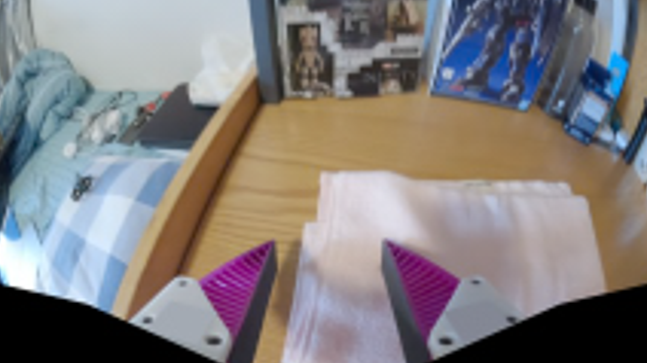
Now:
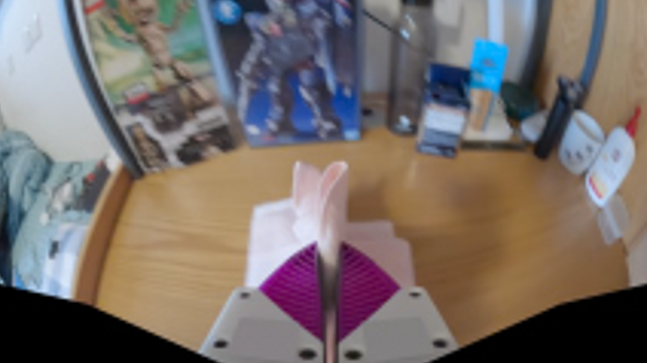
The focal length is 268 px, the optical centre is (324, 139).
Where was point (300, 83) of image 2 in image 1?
[513, 39]
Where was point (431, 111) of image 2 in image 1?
[588, 98]
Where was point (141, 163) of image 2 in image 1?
[288, 81]
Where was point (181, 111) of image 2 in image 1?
[380, 26]
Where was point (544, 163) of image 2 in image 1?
[627, 168]
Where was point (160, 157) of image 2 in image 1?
[323, 77]
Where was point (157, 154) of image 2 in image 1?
[321, 72]
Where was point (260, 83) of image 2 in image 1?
[482, 26]
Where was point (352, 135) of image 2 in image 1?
[524, 105]
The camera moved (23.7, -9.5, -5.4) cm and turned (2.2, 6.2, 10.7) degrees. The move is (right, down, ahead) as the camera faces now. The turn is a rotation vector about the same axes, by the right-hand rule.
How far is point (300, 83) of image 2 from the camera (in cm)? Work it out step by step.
In image 1: (513, 39)
Lens distortion: too large to triangulate
Estimated depth ≈ 37.0 cm
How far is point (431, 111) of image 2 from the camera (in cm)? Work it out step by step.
In image 1: (588, 98)
Lens distortion: too large to triangulate
Estimated depth ≈ 36.3 cm
